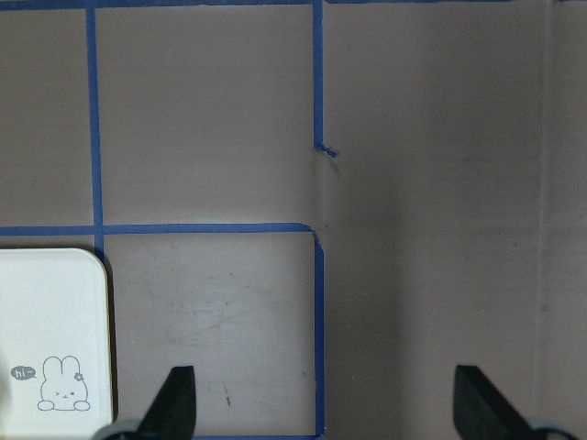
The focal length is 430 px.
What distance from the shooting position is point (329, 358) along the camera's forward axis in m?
0.47

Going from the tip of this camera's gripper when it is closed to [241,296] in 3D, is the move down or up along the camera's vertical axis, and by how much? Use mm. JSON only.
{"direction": "down", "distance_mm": 25}

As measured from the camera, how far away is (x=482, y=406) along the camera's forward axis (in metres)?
0.12

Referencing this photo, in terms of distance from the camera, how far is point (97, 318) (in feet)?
1.54

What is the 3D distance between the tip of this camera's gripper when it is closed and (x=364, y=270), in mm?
310

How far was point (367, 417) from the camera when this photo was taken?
47.5cm

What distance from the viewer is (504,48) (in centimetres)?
44.6

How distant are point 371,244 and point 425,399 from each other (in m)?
0.18

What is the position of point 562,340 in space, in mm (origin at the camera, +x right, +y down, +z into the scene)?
(293, 131, 466)

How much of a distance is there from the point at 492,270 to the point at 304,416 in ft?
0.86

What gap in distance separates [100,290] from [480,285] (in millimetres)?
414

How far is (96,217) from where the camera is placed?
0.46m

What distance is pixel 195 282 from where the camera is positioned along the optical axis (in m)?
0.47

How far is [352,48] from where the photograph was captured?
44.8 centimetres

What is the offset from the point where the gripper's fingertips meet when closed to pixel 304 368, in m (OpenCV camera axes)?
(-0.003, 0.106, 0.312)

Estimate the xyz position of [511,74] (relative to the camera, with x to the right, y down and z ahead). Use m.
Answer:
(0.227, -0.155, 0.448)

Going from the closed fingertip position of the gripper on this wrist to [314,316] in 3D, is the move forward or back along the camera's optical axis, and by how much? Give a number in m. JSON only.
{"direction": "forward", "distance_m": 0.308}

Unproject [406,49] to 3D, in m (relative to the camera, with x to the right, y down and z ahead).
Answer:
(0.117, -0.182, 0.447)

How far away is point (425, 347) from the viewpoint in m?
0.47

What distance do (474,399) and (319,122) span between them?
1.190ft

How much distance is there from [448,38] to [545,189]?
0.628 feet

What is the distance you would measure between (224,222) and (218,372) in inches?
6.62
